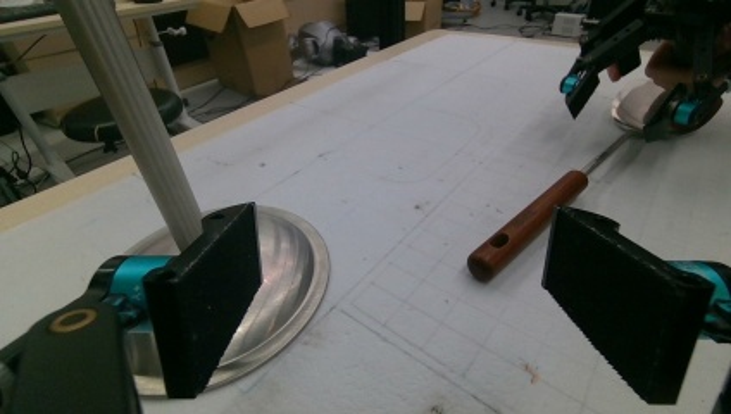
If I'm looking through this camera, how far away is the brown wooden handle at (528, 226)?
Roughly 9.3 in.
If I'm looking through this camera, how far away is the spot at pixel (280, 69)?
Roughly 90.1 in.
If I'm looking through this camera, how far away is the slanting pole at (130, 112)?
Roughly 6.3 in.
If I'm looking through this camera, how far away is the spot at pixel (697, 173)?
Roughly 11.7 in.
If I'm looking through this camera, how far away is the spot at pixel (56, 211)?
Roughly 12.2 in.
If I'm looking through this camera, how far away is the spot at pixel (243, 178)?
Roughly 13.1 in.
